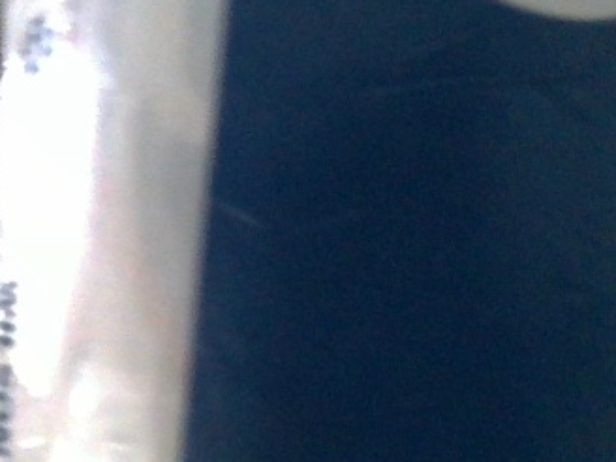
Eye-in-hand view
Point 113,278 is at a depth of 0.091 m.
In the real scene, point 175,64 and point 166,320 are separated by 0.042 m, point to point.
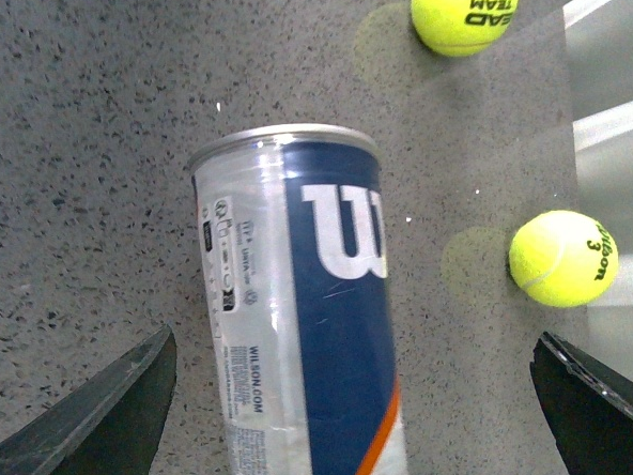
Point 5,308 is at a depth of 0.148 m.
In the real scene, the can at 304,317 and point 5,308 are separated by 0.111 m, point to point.
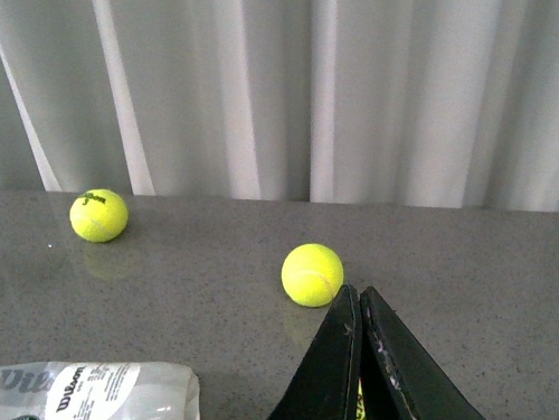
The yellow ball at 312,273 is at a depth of 0.458 m.
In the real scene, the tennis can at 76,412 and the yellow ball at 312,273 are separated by 0.239 m, point to point.
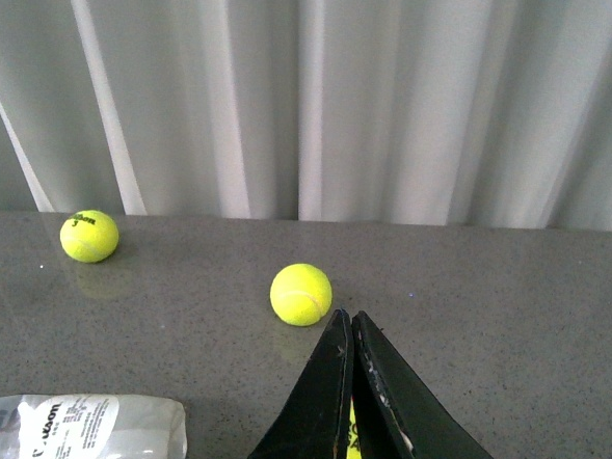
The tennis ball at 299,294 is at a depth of 0.428 m.
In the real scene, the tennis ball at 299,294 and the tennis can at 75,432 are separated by 0.226 m, point to point.
